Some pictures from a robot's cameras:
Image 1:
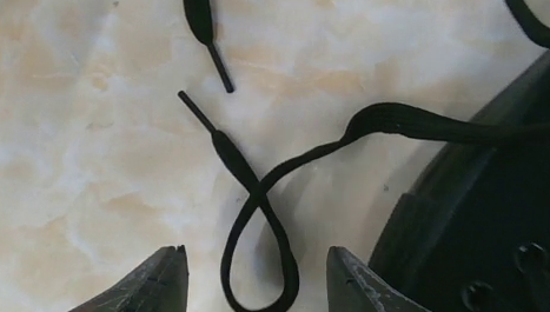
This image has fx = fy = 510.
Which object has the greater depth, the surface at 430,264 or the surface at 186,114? The surface at 186,114.
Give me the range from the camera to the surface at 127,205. 18.9 centimeters.
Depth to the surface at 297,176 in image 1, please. 17.9 centimeters.
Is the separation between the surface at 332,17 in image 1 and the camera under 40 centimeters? Yes.
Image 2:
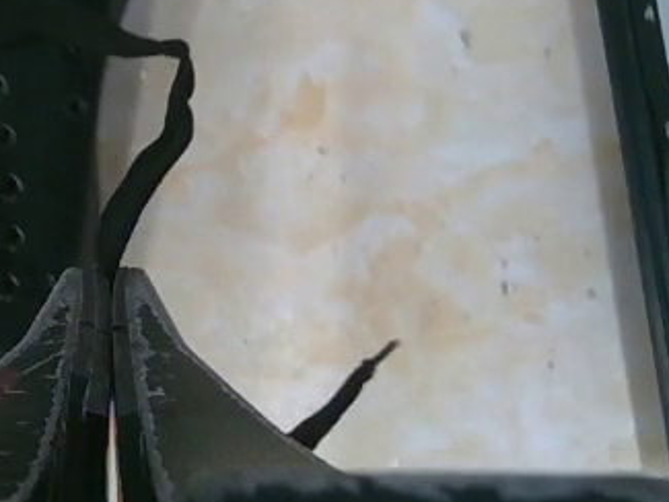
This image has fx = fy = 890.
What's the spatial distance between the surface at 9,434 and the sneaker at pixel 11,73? 22.2 centimeters.
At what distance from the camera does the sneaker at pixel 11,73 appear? 27.2 centimeters.
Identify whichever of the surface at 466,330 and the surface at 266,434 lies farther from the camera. The surface at 466,330.
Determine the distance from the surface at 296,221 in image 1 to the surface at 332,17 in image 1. 7.1 centimeters.
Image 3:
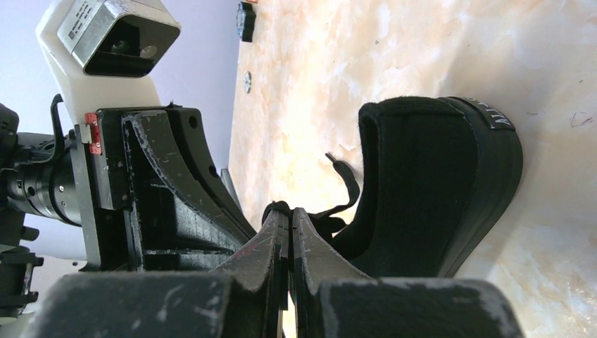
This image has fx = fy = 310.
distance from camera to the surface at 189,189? 16.4 centimeters.
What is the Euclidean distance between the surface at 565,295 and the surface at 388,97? 14.9 centimeters.
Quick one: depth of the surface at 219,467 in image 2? 7.3 centimeters.
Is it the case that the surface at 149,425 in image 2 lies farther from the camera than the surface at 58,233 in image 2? No.
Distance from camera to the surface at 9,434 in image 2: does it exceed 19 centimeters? No.
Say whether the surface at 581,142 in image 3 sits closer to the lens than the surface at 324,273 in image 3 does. No.
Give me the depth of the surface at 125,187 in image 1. 19.0 centimeters.
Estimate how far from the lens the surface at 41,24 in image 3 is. 14.8 centimeters.
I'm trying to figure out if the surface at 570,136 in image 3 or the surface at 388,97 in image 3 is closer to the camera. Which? The surface at 570,136 in image 3.
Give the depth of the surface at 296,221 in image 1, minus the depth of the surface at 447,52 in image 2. -13.2 centimeters.
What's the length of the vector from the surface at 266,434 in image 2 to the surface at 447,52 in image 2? 24.7 centimeters.
